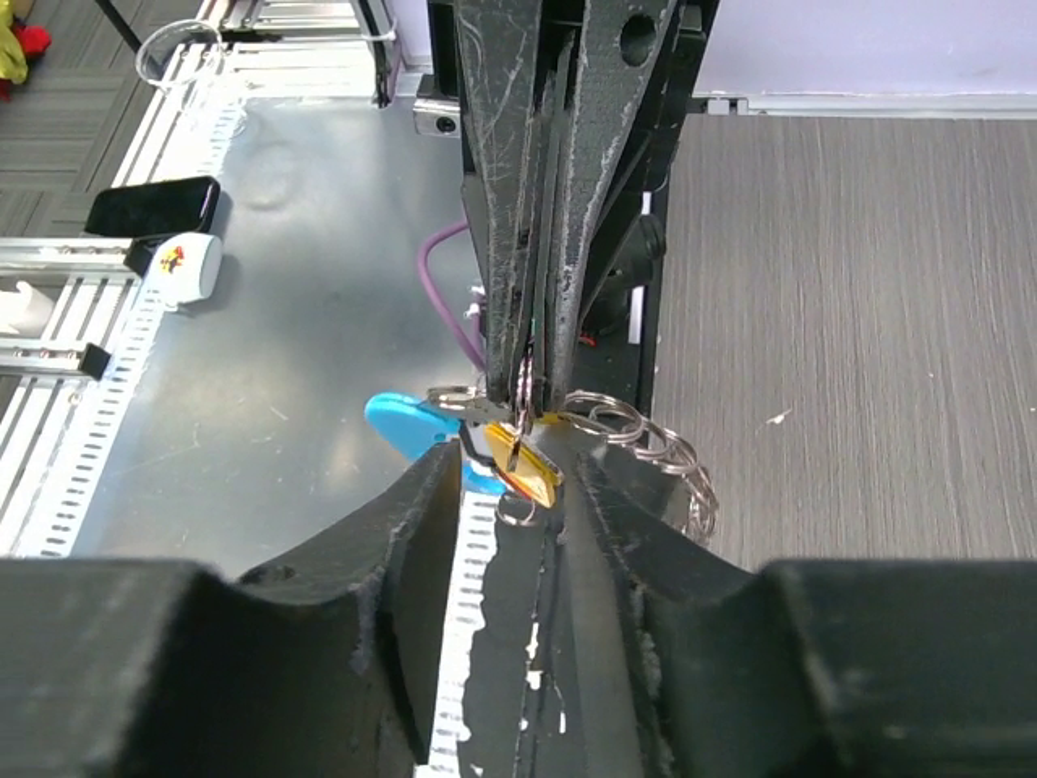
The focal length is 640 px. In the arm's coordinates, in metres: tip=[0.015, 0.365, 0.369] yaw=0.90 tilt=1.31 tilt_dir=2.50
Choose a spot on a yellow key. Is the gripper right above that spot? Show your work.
Yellow key: at (527, 470)
Where the gripper would land: (518, 485)
Error right in the picture ≈ 0.003 m
Error up in the picture ≈ 0.003 m
Picture right, in the arm's axes = (cos(yaw), sin(yaw)) = (cos(0.90), sin(0.90)) = (0.622, 0.783)
Picture up, in the arm's axes = (-sin(yaw), cos(yaw)) = (-0.783, 0.622)
Move = error right × picture right + error up × picture up = 0.003 × (0.622, 0.783) + 0.003 × (-0.783, 0.622) = (0.000, 0.004) m
Goal = tip + move = (0.015, 0.365) + (0.000, 0.004) = (0.015, 0.369) m
Length of the move = √(0.000² + 0.004²) = 0.004 m
Lined up (within 0.02 m)? 0.004 < 0.02, so yes
